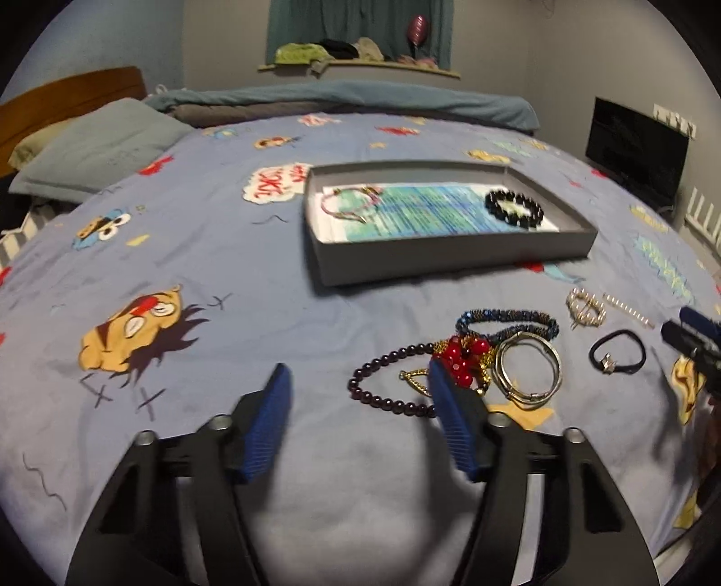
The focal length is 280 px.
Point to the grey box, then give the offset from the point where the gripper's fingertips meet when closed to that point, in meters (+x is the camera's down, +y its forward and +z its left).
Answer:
(451, 265), offset (-0.059, 0.073, -0.070)

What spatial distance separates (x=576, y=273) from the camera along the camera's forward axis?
211 mm

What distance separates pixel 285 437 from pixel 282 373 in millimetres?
34

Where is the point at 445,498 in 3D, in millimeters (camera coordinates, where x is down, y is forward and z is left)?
(88, 94, -37)

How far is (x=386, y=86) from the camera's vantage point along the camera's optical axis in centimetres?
92.7

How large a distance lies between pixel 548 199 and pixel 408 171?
0.19 m

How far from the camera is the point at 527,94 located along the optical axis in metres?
1.63

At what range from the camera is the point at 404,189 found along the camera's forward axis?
335 mm

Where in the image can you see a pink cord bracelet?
(347,202)

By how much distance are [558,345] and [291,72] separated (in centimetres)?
237.9

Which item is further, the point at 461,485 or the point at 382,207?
the point at 382,207

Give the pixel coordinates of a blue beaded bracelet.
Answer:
(504,321)

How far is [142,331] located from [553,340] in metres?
0.28

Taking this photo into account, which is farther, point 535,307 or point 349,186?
point 349,186

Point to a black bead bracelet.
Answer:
[514,208]

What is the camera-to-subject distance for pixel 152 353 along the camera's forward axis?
0.14m

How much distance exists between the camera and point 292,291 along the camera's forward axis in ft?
0.65

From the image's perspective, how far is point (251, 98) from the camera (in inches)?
33.45

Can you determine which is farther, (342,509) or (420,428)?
(420,428)

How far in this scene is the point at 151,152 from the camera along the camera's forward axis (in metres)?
0.54

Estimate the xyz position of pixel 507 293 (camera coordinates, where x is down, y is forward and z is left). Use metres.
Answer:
(-0.003, 0.193, -0.113)
